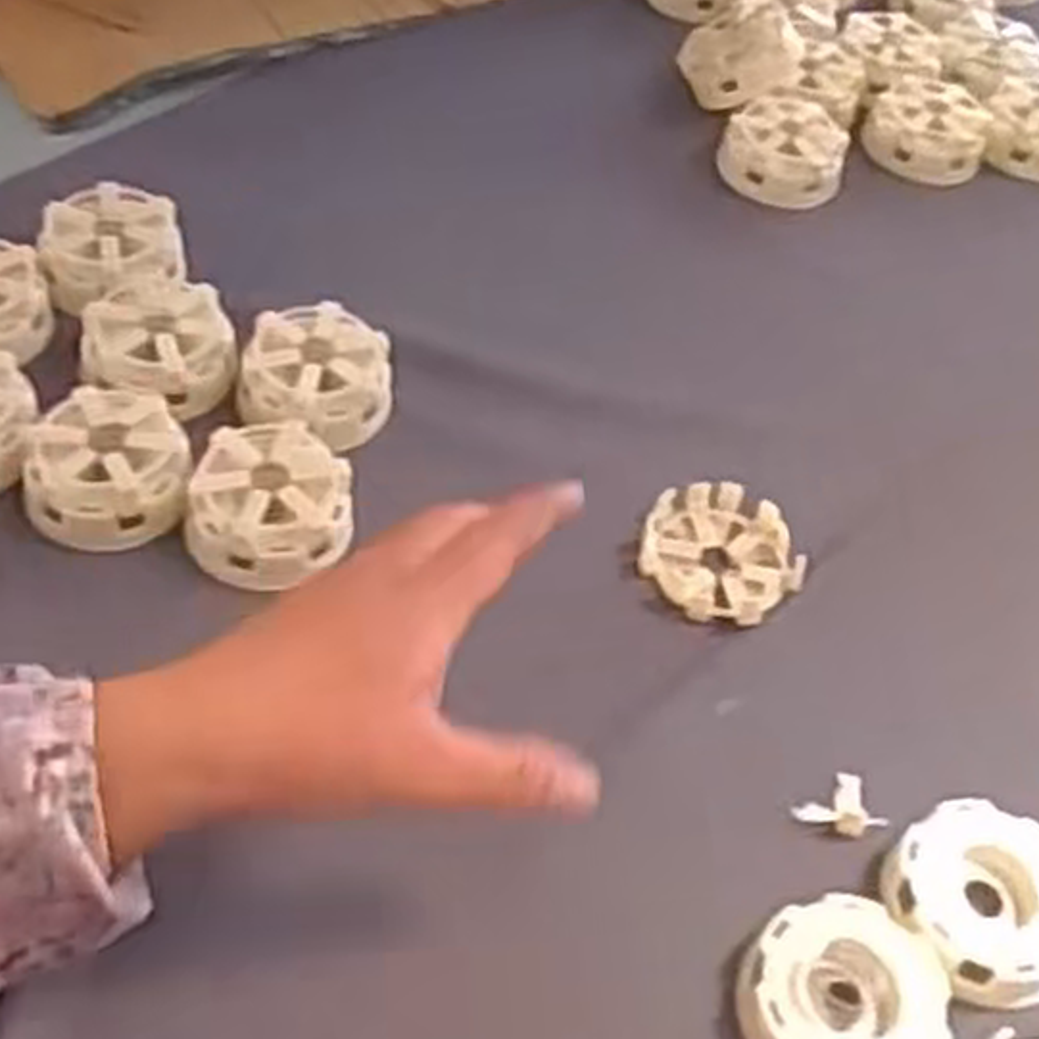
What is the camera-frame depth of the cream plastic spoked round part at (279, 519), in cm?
62.1
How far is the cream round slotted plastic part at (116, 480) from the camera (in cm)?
62.5
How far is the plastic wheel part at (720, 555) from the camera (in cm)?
63.7
